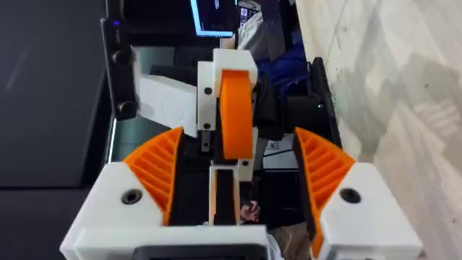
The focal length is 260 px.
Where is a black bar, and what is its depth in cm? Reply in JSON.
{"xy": [119, 68], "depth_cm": 30.5}
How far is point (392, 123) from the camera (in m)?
0.266
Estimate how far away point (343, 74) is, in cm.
37.5
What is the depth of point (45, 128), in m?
2.190
